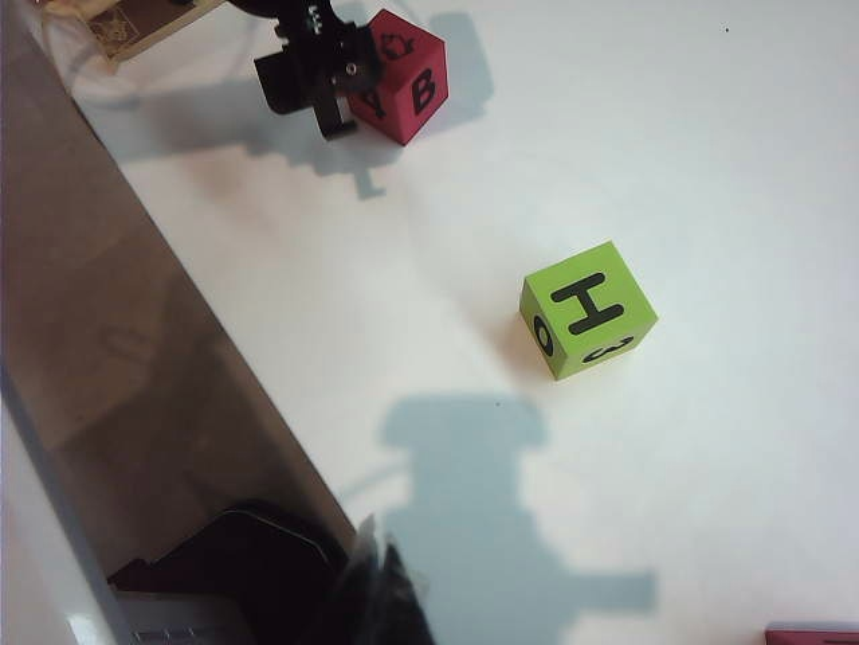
Question: Report the distance the red block at pixel (404, 74) lies ahead of the fingertips along the gripper's heading. [metres] A rough figure will do. Reply in plain English.
Answer: Moving straight along its axis, the tool tip reaches the level of the red block at pixel (404, 74) after 0.34 metres.

